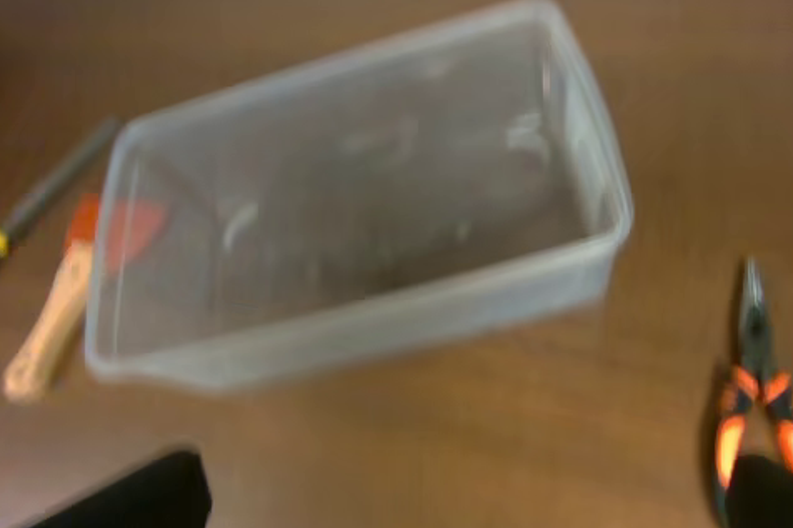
Prompt: How far is the fingertip position from the container at pixel (389, 187)?
Response: Approx. 36.2 cm.

